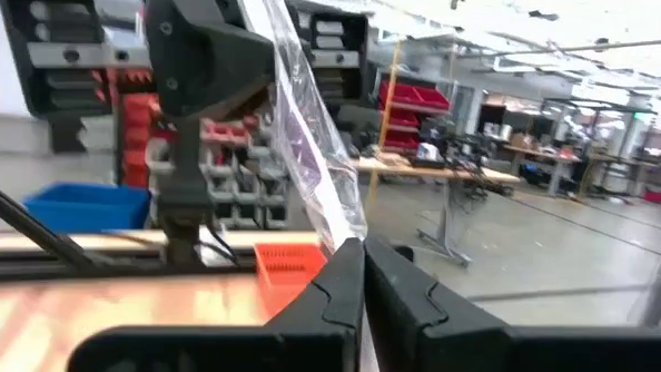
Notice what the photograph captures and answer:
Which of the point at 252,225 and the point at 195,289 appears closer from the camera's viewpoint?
the point at 195,289

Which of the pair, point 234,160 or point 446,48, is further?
point 446,48

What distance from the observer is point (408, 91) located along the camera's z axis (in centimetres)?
480.7

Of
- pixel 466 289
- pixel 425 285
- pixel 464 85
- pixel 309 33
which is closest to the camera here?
pixel 425 285

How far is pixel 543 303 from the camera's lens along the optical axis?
248.2cm

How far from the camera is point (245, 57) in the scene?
14.5 cm

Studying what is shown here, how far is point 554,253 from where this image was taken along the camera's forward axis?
352.2 centimetres

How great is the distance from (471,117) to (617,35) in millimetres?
2341

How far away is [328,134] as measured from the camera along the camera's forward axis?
0.422ft

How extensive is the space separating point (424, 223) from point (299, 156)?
3.877 metres

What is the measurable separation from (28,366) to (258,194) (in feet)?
6.333

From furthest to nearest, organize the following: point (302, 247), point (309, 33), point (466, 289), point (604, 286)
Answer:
1. point (604, 286)
2. point (466, 289)
3. point (302, 247)
4. point (309, 33)

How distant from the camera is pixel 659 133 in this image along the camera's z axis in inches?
212.01

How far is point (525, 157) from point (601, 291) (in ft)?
10.924

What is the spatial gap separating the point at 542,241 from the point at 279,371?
14.545 feet

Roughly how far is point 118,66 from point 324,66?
115 mm

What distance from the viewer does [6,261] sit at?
0.516 m

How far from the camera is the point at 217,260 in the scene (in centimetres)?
61.6

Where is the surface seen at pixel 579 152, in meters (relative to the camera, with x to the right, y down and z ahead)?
(3.874, -0.528, 5.620)

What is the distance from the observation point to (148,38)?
0.164 meters

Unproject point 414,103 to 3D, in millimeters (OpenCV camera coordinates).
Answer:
(1114, -1102, 4811)

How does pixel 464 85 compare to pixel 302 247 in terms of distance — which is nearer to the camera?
pixel 302 247

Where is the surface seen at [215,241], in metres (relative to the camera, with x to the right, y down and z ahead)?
(-0.213, 0.102, 0.657)
